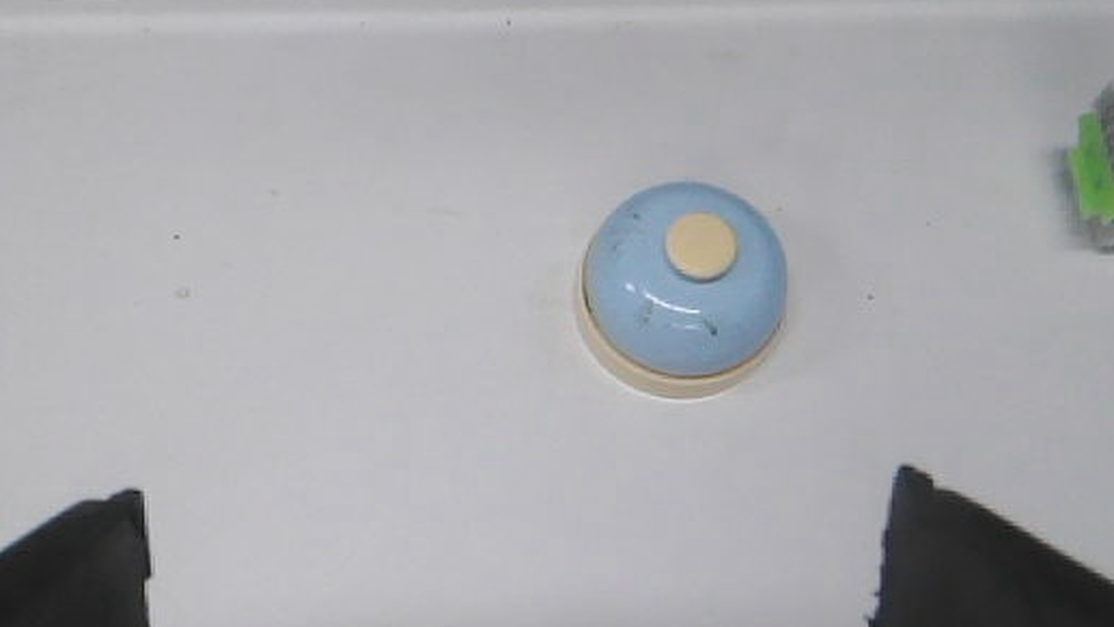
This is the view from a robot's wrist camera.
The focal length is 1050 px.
Grasp planning: width of the cream button near (701,242), in inches?
Roughly 0.8 inches.
How far away does the cream button near (701,242) sit from the point where this was shot, in inches?
Roughly 11.5 inches.
